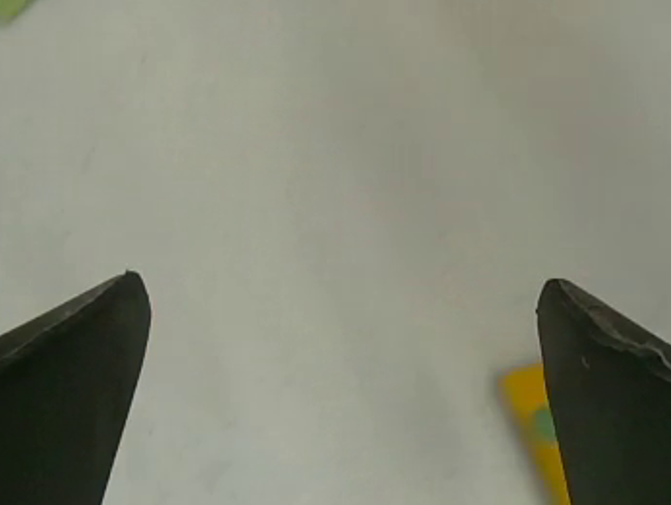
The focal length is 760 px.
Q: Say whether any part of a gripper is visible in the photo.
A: Yes, two dark fingers.
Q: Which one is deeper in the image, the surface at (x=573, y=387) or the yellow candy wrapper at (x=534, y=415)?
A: The yellow candy wrapper at (x=534, y=415) lies farther out.
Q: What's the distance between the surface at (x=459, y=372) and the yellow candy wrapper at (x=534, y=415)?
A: ~3.7 cm
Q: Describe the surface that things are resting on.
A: It is a plain, light grey or off-white surface.
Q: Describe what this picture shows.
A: Two dark gripper fingers are seen over a mostly empty pale surface, with a yellow object with a green spot partly behind the right finger and a bit of something green in the top left corner.
